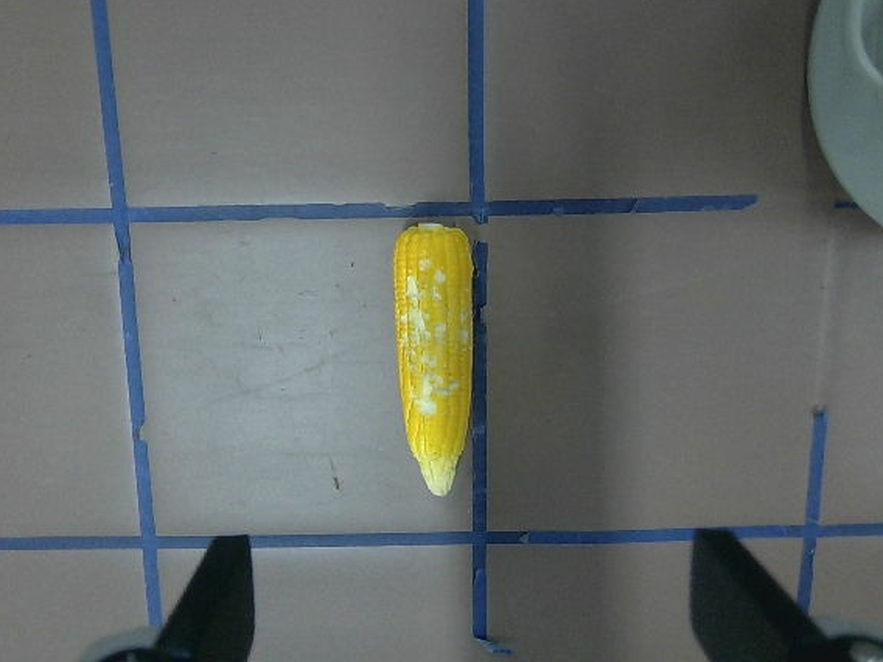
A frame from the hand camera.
Query: how far ahead along the gripper direction is the corn located at [431, 264]
Give it in cm. Number only.
Result: 27.8
Query: How big a vertical shift, in the tool frame, aims the gripper at the corn located at [431, 264] in cm?
Result: up: 4.3
